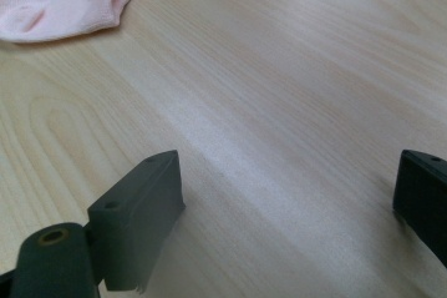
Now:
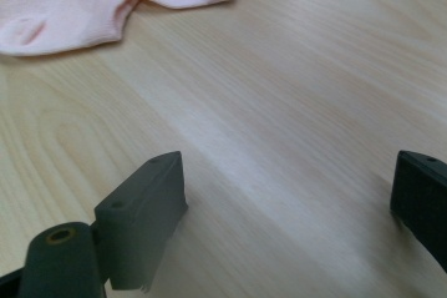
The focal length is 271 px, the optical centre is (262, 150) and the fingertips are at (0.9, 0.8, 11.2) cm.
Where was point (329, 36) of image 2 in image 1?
[319, 29]
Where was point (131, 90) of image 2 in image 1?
[122, 78]
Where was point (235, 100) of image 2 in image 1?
[223, 89]
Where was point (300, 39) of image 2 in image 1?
[290, 31]
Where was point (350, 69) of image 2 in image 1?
[339, 61]
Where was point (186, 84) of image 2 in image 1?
[175, 73]
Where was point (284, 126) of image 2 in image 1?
[270, 115]
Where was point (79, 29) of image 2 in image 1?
[78, 16]
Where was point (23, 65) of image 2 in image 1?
[17, 52]
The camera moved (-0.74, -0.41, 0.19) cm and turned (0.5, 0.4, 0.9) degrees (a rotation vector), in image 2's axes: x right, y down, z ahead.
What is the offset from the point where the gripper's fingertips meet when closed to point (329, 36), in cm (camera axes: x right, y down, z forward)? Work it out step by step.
Match in image 1: (319, 29)
Lens distortion: small
Corrected for the turn = (319, 29) rotated by (-0.5, -0.4, -0.9) degrees = (315, 31)
Shift in x = 315 - 329 = -14 px
Pixels from centre = 315 - 262 = 53 px
Depth = (focal length · move right - pixels from centre · move ahead) / shift = (271 · (-0.74) - 53 · 0.19) / (-14) = (-200.54 - 10.07) / (-14) = -210.61 / (-14) = 15.0 cm
Right of the camera = (x - centre x) · depth / focal length = (329 - 262) · 15.0 / 271 = 3.7 cm
Down from the camera = (y - centre y) · depth / focal length = (36 - 150) · 15.0 / 271 = -6.3 cm
Offset = (right, down, depth) - fingertips = (3.7, -6.3, 15.0) - (0.9, 0.8, 11.2) = (2.8, -7.1, 3.8) cm
Would the fingertips close on that exact spot? no
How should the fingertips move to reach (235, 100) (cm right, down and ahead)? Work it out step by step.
Match in image 1: (223, 89)
Lens distortion: small
Corrected for the turn = (223, 89) rotated by (-0.5, -0.4, -0.9) degrees = (220, 92)
Shift in x = 220 - 235 = -15 px
Pixels from centre = 220 - 262 = -42 px
Depth = (focal length · move right - pixels from centre · move ahead) / shift = (271 · (-0.74) - (-42) · 0.19) / (-15) = (-200.54 - (-7.98)) / (-15) = -192.56 / (-15) = 12.8 cm
Right of the camera = (x - centre x) · depth / focal length = (235 - 262) · 12.8 / 271 = -1.3 cm
Down from the camera = (y - centre y) · depth / focal length = (100 - 150) · 12.8 / 271 = -2.4 cm
Offset = (right, down, depth) - fingertips = (-1.3, -2.4, 12.8) - (0.9, 0.8, 11.2) = (-2.2, -3.2, 1.6) cm
Would the fingertips close on that exact spot? no
